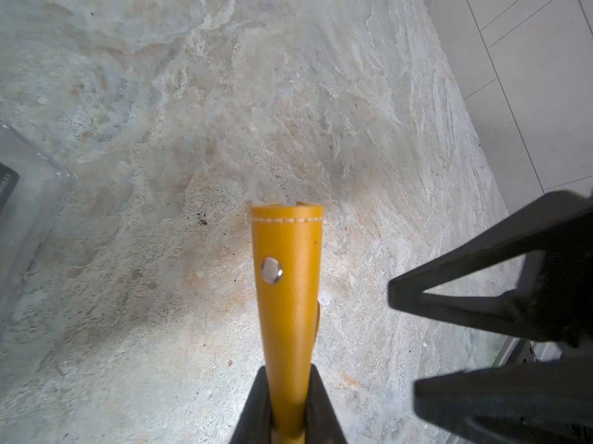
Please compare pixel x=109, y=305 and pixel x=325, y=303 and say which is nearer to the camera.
pixel x=109, y=305

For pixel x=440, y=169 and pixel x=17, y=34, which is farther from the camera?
pixel x=440, y=169

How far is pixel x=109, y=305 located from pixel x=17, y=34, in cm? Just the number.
18.9

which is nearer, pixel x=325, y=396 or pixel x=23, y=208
pixel x=325, y=396

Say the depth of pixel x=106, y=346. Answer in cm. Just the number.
15.4

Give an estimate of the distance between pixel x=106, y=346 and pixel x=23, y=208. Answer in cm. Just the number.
9.6

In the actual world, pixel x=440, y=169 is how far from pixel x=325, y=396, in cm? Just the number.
44.9

